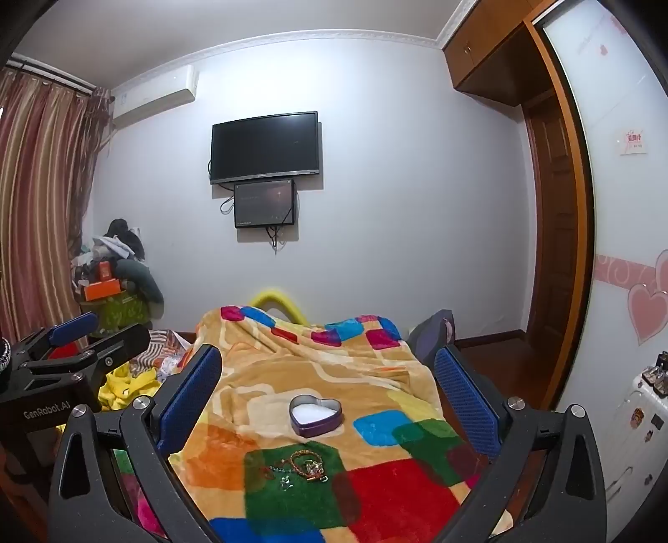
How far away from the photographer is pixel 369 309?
1718mm

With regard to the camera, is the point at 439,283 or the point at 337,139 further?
the point at 439,283

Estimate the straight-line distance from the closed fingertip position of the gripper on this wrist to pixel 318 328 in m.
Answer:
0.95

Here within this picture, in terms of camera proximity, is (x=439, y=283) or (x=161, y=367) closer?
(x=161, y=367)

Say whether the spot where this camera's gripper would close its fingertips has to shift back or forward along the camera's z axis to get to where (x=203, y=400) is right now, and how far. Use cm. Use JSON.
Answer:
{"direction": "back", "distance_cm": 3.7}

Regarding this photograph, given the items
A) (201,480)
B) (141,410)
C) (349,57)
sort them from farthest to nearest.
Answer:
(349,57) → (201,480) → (141,410)

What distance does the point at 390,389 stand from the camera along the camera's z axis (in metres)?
0.55

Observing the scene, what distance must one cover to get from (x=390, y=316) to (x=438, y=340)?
39.5 centimetres

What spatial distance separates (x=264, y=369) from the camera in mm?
587

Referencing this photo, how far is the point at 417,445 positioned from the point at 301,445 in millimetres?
193

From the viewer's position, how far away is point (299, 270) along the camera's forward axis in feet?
5.48

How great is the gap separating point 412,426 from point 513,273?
188.4cm

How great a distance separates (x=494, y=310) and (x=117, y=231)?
9.913ft

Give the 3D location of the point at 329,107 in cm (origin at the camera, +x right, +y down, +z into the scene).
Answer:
(2.6, -113.1, 146.4)

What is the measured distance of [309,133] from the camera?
1435mm

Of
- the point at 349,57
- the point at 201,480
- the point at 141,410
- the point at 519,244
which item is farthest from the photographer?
the point at 519,244

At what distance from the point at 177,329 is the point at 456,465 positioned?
2006 mm

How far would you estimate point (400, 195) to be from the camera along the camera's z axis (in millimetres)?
1575

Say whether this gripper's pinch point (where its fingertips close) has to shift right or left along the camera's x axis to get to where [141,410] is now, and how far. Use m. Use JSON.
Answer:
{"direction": "left", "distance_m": 0.064}

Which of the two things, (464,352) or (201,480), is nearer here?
(201,480)

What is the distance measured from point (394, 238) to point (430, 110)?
100.4 centimetres

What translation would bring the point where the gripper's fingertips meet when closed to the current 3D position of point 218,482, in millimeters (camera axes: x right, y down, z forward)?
(-148, 245, 117)

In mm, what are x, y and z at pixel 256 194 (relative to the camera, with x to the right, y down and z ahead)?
(-428, -510, 1504)

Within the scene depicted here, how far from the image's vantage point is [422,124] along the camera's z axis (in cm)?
147.8

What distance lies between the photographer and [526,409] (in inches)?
2.40

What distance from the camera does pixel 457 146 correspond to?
150.2 centimetres

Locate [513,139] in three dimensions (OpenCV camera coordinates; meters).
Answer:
(1.537, -1.124, 1.470)
